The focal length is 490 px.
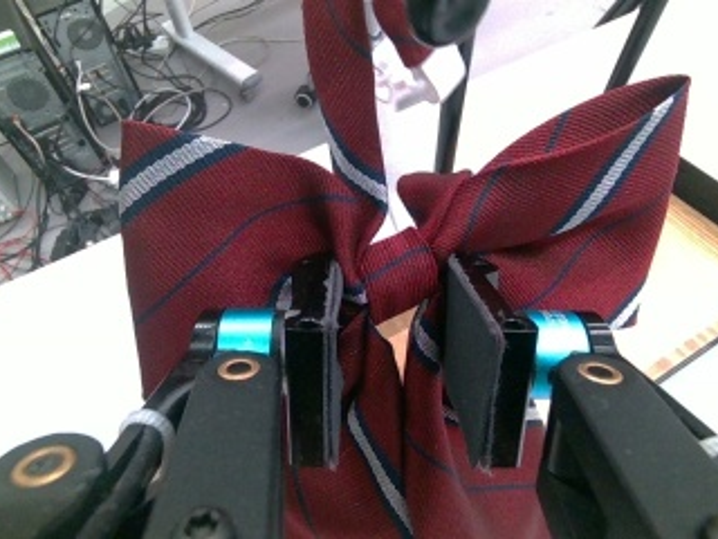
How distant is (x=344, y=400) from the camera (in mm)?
97

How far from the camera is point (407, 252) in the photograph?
0.099 m

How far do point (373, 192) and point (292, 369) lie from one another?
0.135 ft

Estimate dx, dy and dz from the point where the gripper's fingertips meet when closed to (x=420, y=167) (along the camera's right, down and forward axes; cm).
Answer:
(3.3, -7.2, 20.3)

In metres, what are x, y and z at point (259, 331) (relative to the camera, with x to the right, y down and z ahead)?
(-0.016, 0.010, 0.079)

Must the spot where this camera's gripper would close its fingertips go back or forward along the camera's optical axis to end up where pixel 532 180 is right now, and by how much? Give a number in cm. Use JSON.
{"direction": "back", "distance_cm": 1.9}

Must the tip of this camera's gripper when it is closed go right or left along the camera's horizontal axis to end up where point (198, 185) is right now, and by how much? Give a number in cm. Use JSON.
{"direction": "left", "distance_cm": 3.6}

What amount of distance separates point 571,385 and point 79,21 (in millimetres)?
1483

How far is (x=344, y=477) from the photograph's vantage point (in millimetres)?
103

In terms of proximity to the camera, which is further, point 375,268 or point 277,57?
point 277,57

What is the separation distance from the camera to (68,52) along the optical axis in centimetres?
121.8

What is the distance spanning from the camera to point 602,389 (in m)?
0.065

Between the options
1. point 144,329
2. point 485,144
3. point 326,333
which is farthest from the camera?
point 485,144

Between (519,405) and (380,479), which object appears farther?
(380,479)

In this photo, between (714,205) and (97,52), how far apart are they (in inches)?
56.36

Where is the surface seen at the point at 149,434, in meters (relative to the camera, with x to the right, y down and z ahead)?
(-0.027, 0.021, 0.062)

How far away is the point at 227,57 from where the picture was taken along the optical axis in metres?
1.457

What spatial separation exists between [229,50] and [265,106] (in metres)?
0.352

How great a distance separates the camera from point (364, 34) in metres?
0.088

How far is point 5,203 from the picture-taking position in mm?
1176

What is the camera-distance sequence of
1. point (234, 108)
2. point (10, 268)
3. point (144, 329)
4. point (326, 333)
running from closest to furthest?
point (326, 333) < point (144, 329) < point (10, 268) < point (234, 108)

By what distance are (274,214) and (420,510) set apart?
69mm

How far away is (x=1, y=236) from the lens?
1177 mm

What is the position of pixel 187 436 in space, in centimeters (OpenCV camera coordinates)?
(-2.0, 1.9, 5.5)

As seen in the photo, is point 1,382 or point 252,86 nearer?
point 1,382

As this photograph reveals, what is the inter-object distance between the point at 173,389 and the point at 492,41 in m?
1.696

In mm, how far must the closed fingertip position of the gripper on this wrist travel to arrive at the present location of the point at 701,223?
227
